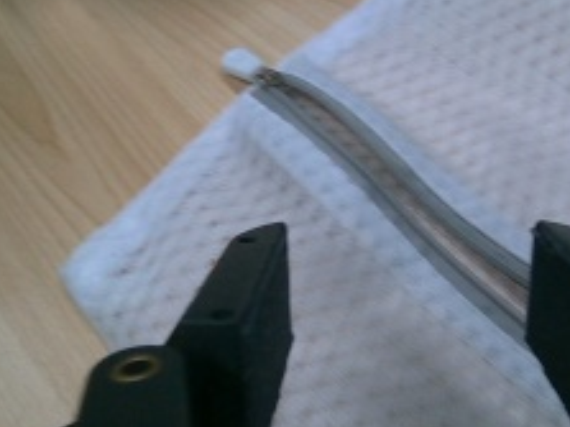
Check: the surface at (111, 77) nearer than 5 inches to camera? No
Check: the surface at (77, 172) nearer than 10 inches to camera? Yes
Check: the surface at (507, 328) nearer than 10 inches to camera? Yes
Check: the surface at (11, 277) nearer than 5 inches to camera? No
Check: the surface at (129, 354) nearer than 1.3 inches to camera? No
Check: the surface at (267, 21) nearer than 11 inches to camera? Yes
